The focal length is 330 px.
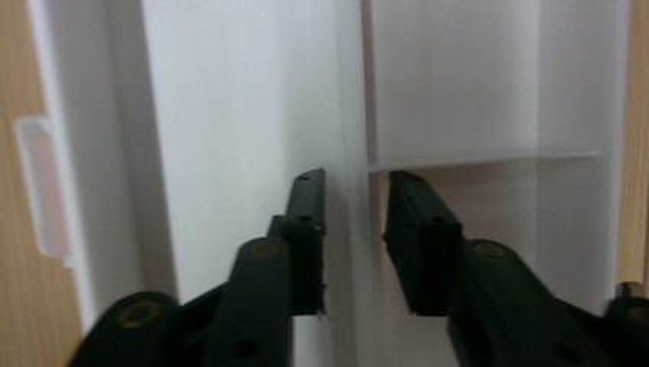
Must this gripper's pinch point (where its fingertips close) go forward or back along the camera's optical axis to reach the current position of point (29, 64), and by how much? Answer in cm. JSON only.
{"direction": "forward", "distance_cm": 7.9}

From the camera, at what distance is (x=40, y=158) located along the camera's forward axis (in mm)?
199

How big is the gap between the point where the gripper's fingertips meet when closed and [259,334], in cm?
6.6

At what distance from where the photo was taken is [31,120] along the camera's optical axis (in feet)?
0.641

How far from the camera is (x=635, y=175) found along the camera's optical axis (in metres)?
0.251

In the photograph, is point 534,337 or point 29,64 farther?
point 29,64

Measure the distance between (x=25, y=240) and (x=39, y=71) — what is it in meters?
0.104

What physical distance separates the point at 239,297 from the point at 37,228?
220 millimetres

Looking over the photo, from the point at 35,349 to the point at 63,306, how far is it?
0.034m

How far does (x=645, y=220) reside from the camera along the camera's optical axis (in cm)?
25.7

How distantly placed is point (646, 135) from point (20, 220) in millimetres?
434

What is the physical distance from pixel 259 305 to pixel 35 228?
0.224m

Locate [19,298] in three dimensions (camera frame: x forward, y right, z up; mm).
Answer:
(209, -192, -72)

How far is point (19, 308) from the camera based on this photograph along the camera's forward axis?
209mm

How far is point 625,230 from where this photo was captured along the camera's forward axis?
0.840 feet

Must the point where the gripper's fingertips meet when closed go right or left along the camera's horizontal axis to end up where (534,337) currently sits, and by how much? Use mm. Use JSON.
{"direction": "right", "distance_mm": 21}

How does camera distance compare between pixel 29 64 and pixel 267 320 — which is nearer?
pixel 267 320

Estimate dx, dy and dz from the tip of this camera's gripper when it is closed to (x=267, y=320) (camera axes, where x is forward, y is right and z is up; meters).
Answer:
(-0.059, -0.018, -0.014)

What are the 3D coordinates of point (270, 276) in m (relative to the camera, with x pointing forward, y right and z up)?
(0.062, -0.010, -0.017)

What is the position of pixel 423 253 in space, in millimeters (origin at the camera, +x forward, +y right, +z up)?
(73, 22, -15)

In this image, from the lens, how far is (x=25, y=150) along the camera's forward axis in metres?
0.197

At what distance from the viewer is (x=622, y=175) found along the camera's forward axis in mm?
250

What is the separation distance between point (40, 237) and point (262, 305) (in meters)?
0.224

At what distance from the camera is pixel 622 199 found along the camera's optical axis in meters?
0.253
